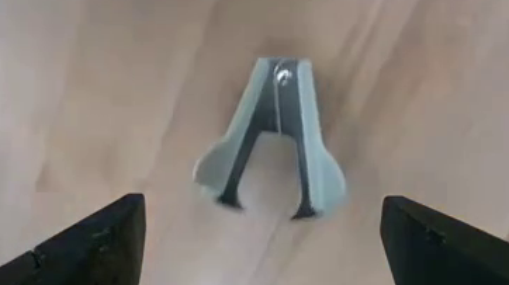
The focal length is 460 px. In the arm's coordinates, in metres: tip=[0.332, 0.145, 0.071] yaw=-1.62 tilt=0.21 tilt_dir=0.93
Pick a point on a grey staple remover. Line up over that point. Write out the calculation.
Grey staple remover: pixel (287, 103)
Spot straight below the gripper: (283, 154)
Error right in the picture ≈ 0.002 m
Error up in the picture ≈ 0.022 m
Picture right, in the arm's axes = (cos(yaw), sin(yaw)) = (cos(-1.62), sin(-1.62)) = (-0.049, -0.999)
Picture up, in the arm's axes = (-sin(yaw), cos(yaw)) = (0.999, -0.049)
Move = error right × picture right + error up × picture up = 0.002 × (-0.049, -0.999) + 0.022 × (0.999, -0.049) = (0.022, -0.003) m
Goal = tip + move = (0.332, 0.145) + (0.022, -0.003) = (0.354, 0.142) m
Distance to move = √(0.022² + (-0.003)²) = 0.022 m
Already lined up (within 0.02 m)? 0.022 ≥ 0.02, so no
